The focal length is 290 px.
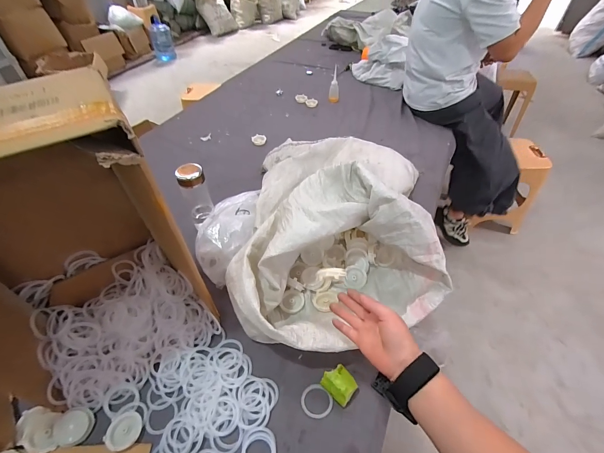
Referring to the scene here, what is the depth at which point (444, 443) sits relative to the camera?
30.9cm

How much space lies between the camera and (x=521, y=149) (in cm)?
166.9

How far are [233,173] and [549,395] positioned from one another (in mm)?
1542

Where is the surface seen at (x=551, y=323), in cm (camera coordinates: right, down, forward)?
(119.7, 46.8, 140.8)

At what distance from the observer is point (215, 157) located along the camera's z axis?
1.128 metres

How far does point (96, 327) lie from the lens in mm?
593

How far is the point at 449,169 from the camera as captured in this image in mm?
1495

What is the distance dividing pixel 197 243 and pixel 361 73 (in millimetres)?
1474

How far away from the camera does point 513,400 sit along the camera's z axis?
47.07 inches

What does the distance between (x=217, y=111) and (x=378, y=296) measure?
1.174 m

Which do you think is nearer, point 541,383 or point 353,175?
point 353,175

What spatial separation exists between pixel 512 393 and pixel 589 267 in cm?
104.8

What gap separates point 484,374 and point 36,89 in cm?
160.8

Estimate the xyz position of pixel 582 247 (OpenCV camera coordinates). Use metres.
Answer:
(1.697, 0.130, 1.771)

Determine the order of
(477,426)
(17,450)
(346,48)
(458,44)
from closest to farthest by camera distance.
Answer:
(477,426) → (17,450) → (458,44) → (346,48)

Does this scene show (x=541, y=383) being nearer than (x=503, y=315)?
Yes

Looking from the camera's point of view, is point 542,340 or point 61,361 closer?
point 61,361

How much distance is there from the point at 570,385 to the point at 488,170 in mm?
1023

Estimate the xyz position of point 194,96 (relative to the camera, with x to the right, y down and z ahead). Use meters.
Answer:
(-0.788, -0.955, 2.154)

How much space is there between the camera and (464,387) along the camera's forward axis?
1195 millimetres

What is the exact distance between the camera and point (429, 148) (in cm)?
116.4

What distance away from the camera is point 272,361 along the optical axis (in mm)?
610

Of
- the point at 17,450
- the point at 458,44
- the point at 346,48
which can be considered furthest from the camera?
the point at 346,48
